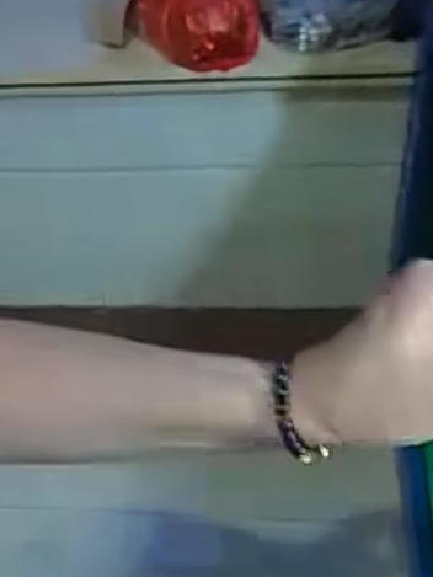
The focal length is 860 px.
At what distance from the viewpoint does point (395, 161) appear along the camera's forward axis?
4.347ft

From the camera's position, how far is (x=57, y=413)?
0.401 m

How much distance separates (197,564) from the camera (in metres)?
1.224

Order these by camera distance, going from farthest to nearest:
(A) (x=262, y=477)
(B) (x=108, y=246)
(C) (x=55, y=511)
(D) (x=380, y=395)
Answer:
(B) (x=108, y=246), (C) (x=55, y=511), (A) (x=262, y=477), (D) (x=380, y=395)

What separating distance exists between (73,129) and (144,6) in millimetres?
232

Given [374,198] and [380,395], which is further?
[374,198]

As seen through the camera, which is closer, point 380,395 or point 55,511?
point 380,395

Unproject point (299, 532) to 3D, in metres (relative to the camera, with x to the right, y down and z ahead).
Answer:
(0.114, 0.340, 1.213)

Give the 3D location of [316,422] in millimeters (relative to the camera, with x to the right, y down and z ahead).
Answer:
(39, 53, 346)

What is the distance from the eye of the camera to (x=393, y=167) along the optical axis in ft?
4.378

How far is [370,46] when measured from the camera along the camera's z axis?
3.936 feet

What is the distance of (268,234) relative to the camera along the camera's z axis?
57.63 inches

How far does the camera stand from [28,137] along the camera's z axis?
1.311m

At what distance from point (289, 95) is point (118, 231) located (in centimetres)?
40.5

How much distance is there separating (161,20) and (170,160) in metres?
0.282

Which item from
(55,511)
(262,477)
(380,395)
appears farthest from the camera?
(55,511)

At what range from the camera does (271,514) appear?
1220mm

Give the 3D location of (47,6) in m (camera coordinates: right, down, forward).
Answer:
(-0.307, -0.510, 1.541)

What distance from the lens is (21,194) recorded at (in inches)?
55.34

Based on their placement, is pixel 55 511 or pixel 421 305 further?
pixel 55 511

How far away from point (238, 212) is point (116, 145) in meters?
0.238

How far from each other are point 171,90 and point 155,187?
0.663ft

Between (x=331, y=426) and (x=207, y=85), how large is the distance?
0.940 m
